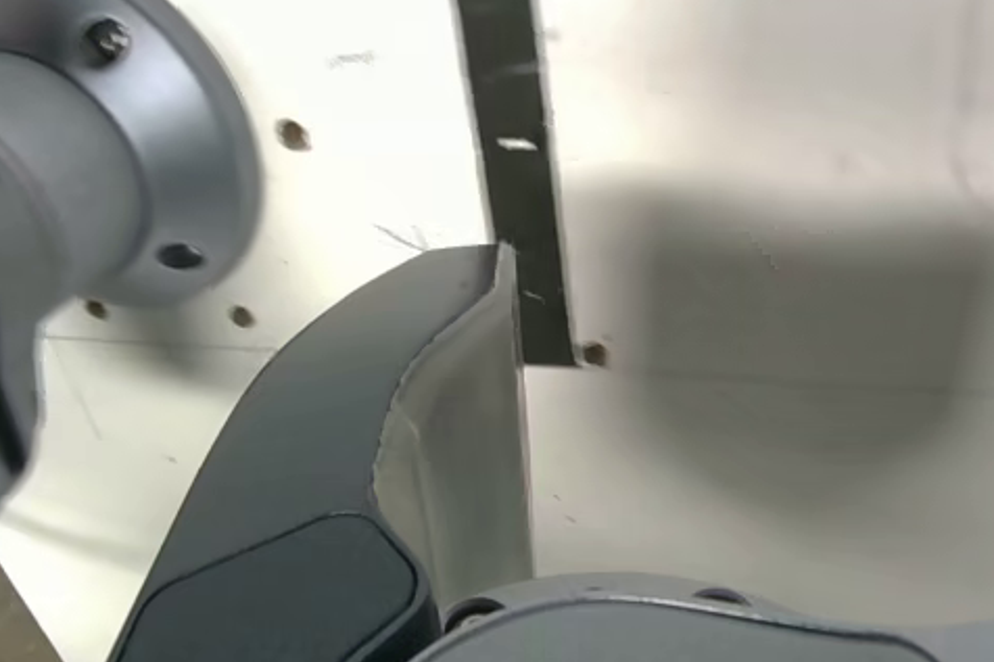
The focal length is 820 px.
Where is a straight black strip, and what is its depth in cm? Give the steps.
Position in the image: (500, 97)
Opposite edges: (472, 101), (544, 90)
Apparent size = √((544 - 472)² + (101 - 90)²) = 73 px
Physical size ≈ 1.8 cm
Distance from the camera = focal length · physical size / apparent size = 820 · 1.8 / 73 = 20.2 cm
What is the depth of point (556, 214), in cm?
21.3
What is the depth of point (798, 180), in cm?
19.2
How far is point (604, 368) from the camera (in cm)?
23.7
